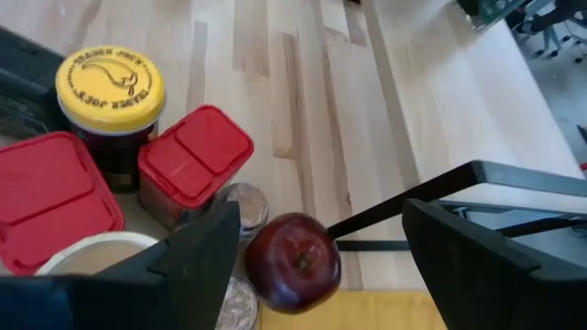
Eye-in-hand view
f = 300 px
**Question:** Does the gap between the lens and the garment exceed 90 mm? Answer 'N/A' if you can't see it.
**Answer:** N/A

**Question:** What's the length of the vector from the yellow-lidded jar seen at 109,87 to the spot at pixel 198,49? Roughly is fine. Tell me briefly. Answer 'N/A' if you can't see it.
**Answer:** roughly 187 mm

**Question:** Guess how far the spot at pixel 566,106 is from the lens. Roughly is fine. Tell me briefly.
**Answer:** Somewhere near 2756 mm.

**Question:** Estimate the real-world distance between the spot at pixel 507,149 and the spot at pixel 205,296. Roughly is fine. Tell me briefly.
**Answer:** Around 227 mm.

